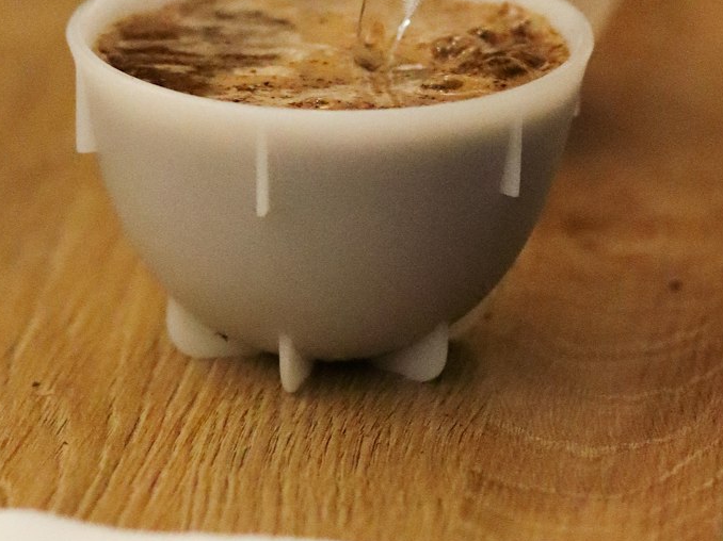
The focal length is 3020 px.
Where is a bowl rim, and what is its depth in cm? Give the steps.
Pixel: (331, 118)
Opposite edges: (66, 25), (584, 66)
Span in pixels = √((584 − 66)² + (66 − 25)²) = 520 px
Physical span ≈ 9.7 cm
Distance = focal length × physical span ÷ span in pixels = 3020 × 9.7 ÷ 520 = 56.3 cm
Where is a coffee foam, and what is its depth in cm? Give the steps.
Pixel: (324, 49)
Opposite edges: (96, 46), (565, 52)
Span in pixels = √((565 − 96)² + (52 − 46)²) = 469 px
Physical span ≈ 9.1 cm
Distance = focal length × physical span ÷ span in pixels = 3020 × 9.1 ÷ 469 = 58.6 cm
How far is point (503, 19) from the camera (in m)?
0.597
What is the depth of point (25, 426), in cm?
56.1
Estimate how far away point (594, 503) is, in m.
0.541
